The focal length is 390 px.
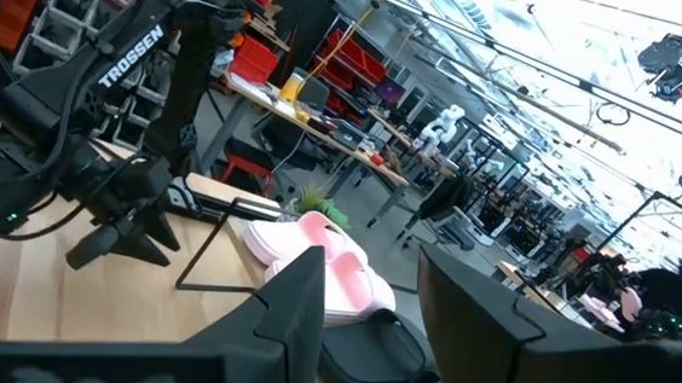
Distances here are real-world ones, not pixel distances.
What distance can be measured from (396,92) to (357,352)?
16.068ft

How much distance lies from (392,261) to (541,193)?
2.50 metres

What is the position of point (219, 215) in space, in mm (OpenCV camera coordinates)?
(-248, 49, 793)

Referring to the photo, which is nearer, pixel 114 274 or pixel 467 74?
pixel 114 274

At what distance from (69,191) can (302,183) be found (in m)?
3.29

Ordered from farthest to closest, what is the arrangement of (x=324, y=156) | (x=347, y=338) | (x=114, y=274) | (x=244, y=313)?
1. (x=324, y=156)
2. (x=114, y=274)
3. (x=347, y=338)
4. (x=244, y=313)

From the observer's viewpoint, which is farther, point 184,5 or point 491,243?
point 491,243

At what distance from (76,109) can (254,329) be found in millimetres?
428

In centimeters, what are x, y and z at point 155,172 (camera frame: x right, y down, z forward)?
(-22.2, -2.3, 46.3)

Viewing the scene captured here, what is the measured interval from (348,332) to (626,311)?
8.916 feet

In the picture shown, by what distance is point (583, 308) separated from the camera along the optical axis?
8.489 feet

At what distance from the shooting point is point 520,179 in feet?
16.84

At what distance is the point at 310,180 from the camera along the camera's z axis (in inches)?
148.36

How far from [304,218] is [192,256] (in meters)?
0.21

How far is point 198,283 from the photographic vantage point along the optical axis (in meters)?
0.62

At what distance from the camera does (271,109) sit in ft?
7.79

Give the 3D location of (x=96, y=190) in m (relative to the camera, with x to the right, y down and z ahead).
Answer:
(-0.283, -0.001, 0.442)

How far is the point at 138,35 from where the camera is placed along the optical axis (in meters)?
0.42

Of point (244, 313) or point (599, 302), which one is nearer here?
point (244, 313)

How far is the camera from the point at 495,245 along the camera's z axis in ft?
16.46

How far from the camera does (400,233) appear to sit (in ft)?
15.09

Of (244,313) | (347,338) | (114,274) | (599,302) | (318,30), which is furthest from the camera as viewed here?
(318,30)

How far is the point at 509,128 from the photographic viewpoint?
5.31 meters
